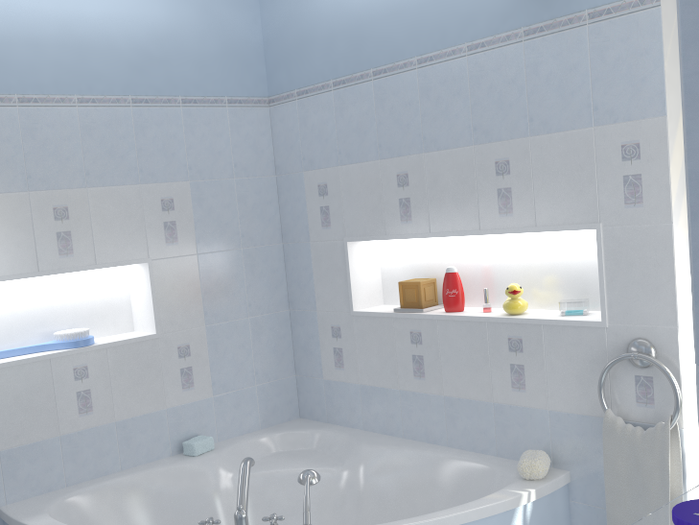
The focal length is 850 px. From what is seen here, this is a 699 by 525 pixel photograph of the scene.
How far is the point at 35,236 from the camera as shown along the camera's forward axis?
3.35 meters

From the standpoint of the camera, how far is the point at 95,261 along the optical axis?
3525 mm

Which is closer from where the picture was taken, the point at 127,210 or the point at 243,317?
the point at 127,210

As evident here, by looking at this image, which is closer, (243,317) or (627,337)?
(627,337)

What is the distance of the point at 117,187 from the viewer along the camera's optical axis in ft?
11.8

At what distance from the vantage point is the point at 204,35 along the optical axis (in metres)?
3.92

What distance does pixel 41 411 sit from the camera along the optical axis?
335 cm

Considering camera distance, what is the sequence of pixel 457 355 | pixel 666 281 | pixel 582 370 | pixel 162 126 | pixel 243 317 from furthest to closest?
1. pixel 243 317
2. pixel 162 126
3. pixel 457 355
4. pixel 582 370
5. pixel 666 281

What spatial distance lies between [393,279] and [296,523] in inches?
46.3

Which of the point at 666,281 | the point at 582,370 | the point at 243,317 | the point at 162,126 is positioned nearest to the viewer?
the point at 666,281

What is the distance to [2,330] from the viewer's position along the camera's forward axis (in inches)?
135

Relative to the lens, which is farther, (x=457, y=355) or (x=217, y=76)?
(x=217, y=76)

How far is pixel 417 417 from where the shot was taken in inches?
144

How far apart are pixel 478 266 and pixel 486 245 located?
0.33ft

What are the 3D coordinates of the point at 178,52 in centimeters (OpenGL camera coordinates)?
(-77, 94, -382)

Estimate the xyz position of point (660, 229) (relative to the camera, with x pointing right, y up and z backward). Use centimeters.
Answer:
(99, 10, -279)

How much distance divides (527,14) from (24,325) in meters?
2.33

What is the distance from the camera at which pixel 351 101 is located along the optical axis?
12.3 feet

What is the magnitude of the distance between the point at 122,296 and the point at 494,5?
200cm

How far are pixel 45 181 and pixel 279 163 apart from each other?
1.19 metres

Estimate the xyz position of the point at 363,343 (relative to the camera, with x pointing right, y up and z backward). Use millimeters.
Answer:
(64, -366, -3861)

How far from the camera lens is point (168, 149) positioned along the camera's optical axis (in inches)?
149

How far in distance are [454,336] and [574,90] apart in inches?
42.1
